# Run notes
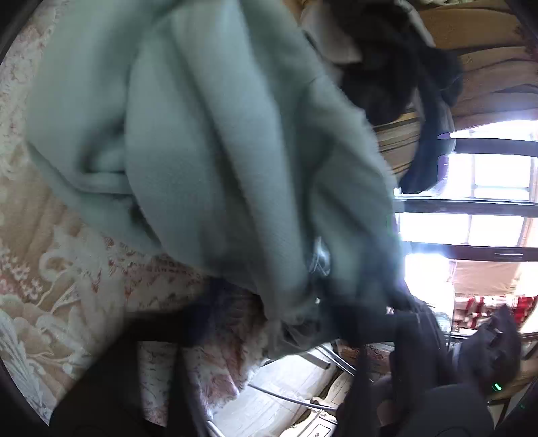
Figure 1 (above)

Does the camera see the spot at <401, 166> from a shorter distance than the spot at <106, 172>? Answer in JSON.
{"value": false}
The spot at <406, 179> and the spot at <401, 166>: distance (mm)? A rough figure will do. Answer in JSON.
{"value_mm": 43}
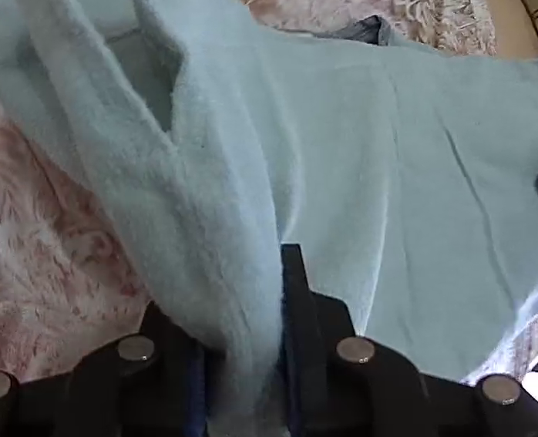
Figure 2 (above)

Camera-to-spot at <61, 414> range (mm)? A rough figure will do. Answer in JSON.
{"value_mm": 66}
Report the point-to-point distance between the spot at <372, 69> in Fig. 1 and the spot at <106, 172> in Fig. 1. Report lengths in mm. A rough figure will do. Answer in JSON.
{"value_mm": 362}
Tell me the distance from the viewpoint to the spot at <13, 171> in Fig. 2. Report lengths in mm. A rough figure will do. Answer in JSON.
{"value_mm": 192}
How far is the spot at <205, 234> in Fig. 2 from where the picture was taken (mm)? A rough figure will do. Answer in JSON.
{"value_mm": 95}
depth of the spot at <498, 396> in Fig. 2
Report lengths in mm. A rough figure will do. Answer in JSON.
{"value_mm": 72}
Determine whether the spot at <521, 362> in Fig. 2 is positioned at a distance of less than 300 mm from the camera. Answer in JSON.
{"value": false}
